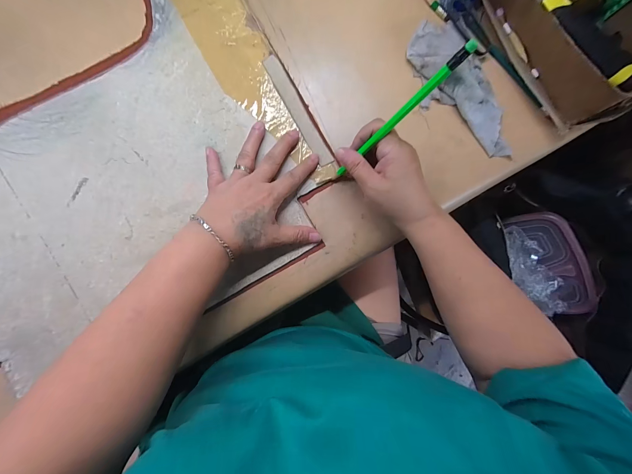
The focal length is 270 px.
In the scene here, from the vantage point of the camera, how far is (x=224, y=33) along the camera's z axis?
29.5cm

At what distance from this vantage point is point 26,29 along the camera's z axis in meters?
0.29

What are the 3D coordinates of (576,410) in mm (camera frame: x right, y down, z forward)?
(177, 118, 182)

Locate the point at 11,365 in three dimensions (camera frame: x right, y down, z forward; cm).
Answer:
(-30.6, 12.8, 26.9)

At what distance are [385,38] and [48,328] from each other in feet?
1.60

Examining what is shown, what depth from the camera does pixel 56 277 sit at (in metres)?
0.28

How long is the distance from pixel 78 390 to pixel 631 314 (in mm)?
640

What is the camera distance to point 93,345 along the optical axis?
0.567 ft

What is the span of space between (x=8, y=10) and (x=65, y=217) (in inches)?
8.99

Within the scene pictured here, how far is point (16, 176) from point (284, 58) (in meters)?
0.31

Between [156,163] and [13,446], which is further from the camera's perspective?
[156,163]

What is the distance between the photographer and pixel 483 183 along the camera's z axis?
32.1cm

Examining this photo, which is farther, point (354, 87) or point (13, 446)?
point (354, 87)

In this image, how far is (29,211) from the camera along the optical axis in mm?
275

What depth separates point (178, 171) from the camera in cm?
29.1

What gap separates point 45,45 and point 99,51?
5.4cm

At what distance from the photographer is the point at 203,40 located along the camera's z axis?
0.961ft

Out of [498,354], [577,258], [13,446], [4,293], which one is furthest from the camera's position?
[577,258]

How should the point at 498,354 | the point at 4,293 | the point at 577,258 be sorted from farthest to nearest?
1. the point at 577,258
2. the point at 4,293
3. the point at 498,354

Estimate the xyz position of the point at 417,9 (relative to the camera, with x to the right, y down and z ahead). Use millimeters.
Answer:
(120, -270, 318)

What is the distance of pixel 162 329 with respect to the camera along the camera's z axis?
0.20m

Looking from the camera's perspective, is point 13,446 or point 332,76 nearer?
point 13,446

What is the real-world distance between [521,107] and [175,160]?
0.41 metres
